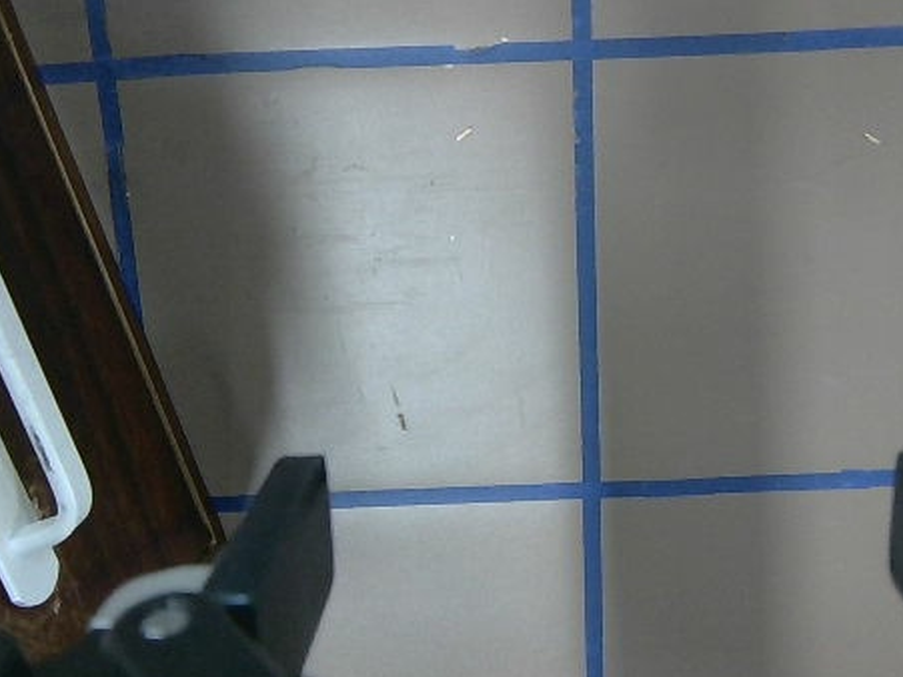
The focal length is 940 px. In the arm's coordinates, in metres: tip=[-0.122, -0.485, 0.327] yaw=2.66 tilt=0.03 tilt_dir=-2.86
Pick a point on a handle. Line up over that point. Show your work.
Handle: pixel (21, 541)
Spot straight below the gripper: (565, 208)
Error right in the image ≈ -0.200 m
Error up in the image ≈ -0.094 m
Image right, in the arm's axes = (cos(yaw), sin(yaw)) = (cos(2.66), sin(2.66)) = (-0.886, 0.463)
Image up, in the arm's axes = (-sin(yaw), cos(yaw)) = (-0.463, -0.886)
Move = error right * image right + error up * image up = -0.200 * (-0.886, 0.463) + (-0.094) * (-0.463, -0.886) = (0.221, -0.009) m
New position = tip + move = (-0.122, -0.485) + (0.221, -0.009) = (0.099, -0.494) m
Length of the move = sqrt(0.221^2 + (-0.009)^2) = 0.221 m
Lined up already (within 0.02 m)? 0.221 >= 0.02, so no
